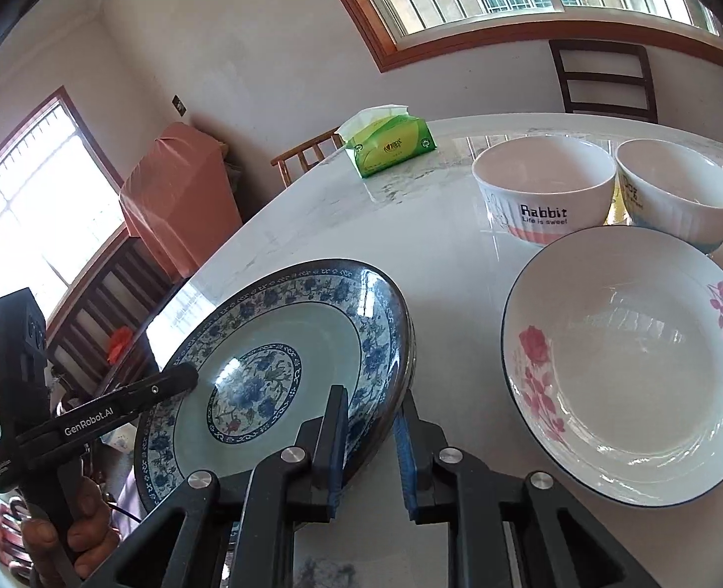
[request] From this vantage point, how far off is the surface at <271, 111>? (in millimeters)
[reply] 1541
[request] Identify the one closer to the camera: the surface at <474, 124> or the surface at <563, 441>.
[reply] surface at <563, 441>
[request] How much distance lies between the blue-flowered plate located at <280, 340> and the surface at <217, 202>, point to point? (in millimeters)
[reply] 2145
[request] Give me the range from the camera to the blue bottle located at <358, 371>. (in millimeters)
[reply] no blue bottle visible
